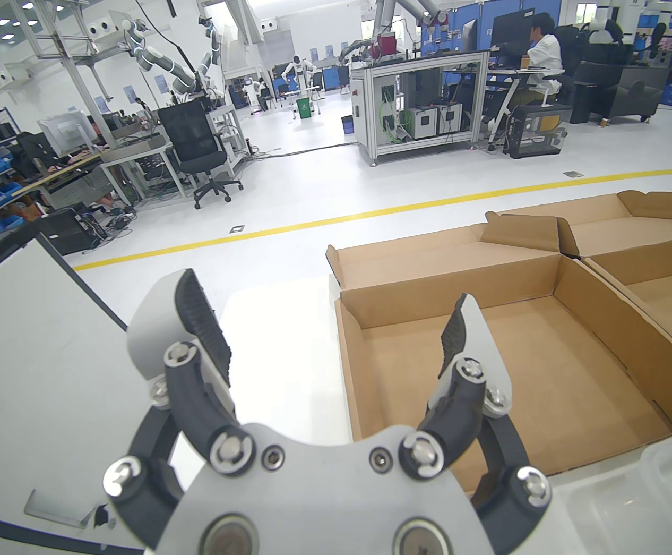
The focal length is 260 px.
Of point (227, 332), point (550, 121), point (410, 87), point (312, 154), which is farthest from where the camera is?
point (312, 154)

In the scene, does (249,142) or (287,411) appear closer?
(287,411)

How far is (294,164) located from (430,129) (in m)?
1.76

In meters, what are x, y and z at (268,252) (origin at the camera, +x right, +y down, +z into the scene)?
(-0.525, -0.194, 1.956)

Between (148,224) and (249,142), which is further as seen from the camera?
(249,142)

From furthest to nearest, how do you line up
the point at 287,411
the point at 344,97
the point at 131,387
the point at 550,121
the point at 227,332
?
the point at 344,97
the point at 550,121
the point at 131,387
the point at 227,332
the point at 287,411

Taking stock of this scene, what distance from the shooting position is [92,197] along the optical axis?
298.3 centimetres

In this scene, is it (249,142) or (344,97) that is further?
(344,97)

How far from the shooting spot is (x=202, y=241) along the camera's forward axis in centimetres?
226.1

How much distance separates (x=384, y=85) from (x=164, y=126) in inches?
95.03

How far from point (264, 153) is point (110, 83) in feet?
9.61

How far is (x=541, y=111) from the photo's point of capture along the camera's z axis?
2414 millimetres

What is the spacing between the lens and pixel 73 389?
37.2 centimetres

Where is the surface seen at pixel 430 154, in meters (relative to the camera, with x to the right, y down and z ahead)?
(1.096, -1.425, 2.953)

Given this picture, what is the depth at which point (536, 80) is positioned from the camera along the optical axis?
2536 mm

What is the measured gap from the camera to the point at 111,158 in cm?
289.9

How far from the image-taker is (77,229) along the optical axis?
2469 millimetres

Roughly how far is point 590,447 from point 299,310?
15.21 inches

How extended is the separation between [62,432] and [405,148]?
331.7 cm

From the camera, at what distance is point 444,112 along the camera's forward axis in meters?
2.79

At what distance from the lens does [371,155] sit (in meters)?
2.94

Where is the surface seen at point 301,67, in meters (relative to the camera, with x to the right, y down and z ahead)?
(-0.752, -4.570, 5.365)

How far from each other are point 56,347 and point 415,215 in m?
2.07
